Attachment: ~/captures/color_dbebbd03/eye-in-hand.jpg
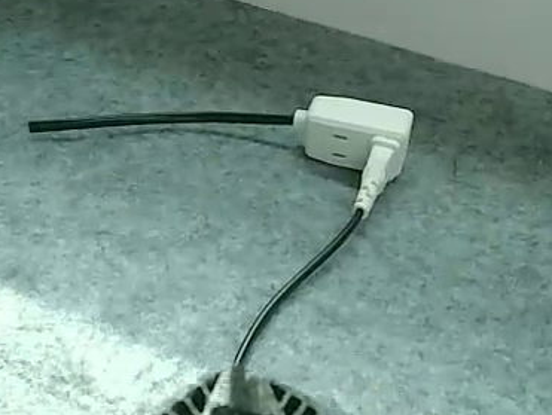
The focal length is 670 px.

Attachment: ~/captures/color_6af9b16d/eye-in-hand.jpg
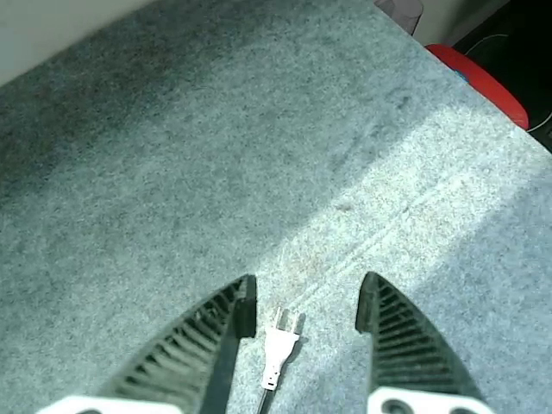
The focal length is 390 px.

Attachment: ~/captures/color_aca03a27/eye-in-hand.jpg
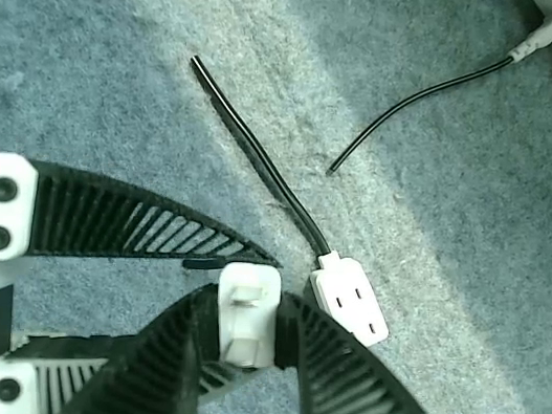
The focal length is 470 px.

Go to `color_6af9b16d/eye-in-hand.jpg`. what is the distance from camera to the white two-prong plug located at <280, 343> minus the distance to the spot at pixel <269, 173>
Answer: -4.9 centimeters
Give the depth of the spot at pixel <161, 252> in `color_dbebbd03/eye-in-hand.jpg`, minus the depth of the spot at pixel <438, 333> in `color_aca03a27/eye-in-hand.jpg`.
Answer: -6.0 centimeters
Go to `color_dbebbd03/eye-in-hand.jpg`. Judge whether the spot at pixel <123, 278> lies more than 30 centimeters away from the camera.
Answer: No
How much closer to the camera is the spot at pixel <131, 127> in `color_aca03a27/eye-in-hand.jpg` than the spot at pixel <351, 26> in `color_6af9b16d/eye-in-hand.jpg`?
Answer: 11.1 centimeters
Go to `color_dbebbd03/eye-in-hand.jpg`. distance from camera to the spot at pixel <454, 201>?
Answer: 26.6 centimeters
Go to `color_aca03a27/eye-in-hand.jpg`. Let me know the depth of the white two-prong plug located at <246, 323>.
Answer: 10.9 centimeters
